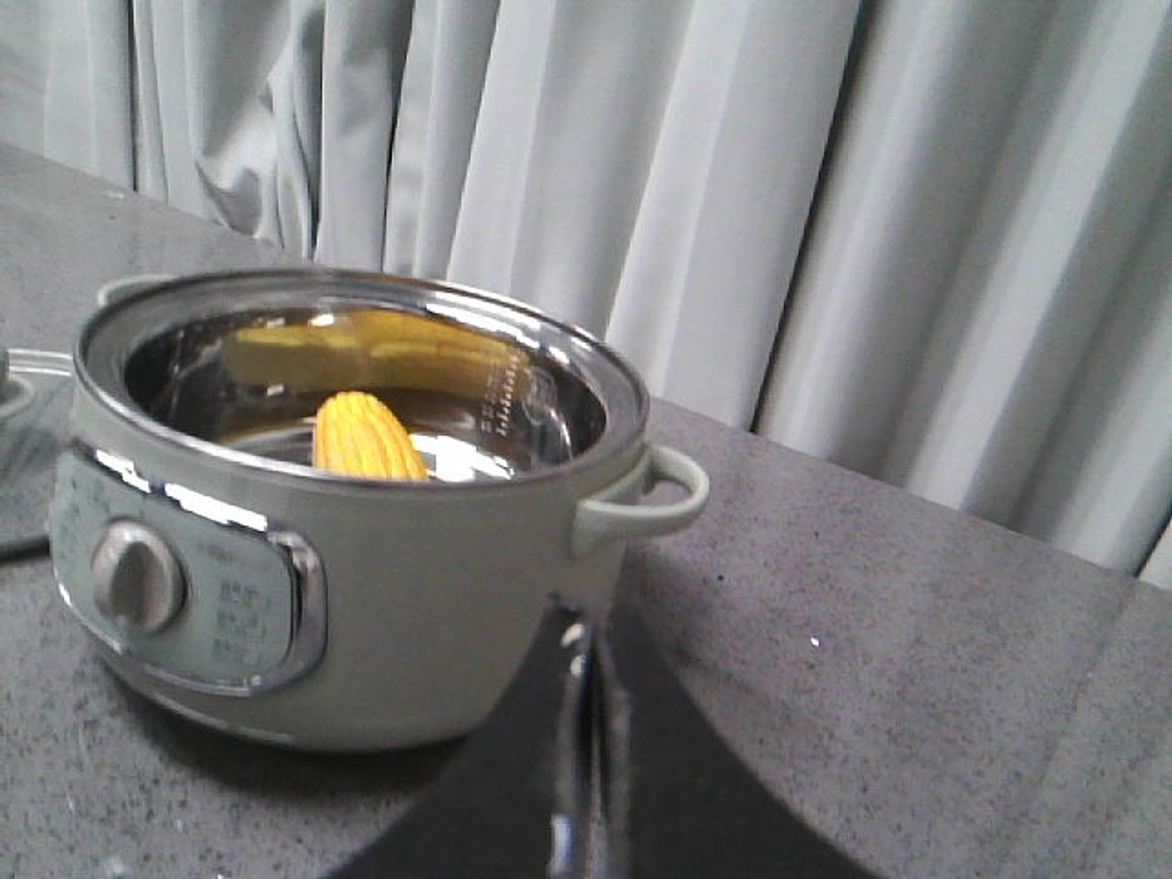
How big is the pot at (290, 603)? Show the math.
Actual span ≈ 21.1 cm
Edges: (59, 467), (620, 553)
Apparent span = √((620 − 59)² + (553 − 467)²) = 568 px
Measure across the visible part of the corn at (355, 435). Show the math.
Actual span ≈ 4.6 cm
Edges: (314, 435), (409, 435)
Apparent span = 409 − 314 = 95 px
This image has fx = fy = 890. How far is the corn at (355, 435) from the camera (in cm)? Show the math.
Depth = focal length × actual span ÷ apparent span = 890 × 4.6 ÷ 95 = 43.1 cm
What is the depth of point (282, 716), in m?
0.33
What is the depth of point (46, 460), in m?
0.51
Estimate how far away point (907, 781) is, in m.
0.41
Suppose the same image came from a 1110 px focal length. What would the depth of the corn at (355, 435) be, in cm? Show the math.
Depth = focal length × actual span ÷ apparent span = 1110 × 4.6 ÷ 95 = 53.7 cm
